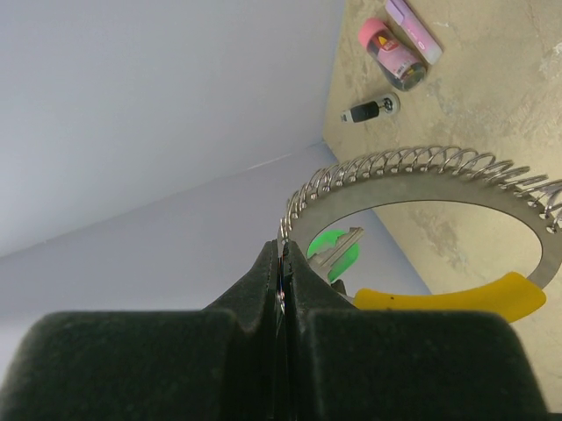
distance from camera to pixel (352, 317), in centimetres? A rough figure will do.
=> 3cm.
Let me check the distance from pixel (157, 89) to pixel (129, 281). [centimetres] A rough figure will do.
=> 40cm.
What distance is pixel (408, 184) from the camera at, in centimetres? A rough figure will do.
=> 18cm.
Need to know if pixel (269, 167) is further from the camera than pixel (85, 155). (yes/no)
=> Yes.
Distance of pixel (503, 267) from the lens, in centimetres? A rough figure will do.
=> 50cm.
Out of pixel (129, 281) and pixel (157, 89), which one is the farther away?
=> Pixel (129, 281).
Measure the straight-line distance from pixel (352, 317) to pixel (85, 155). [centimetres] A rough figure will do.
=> 71cm.
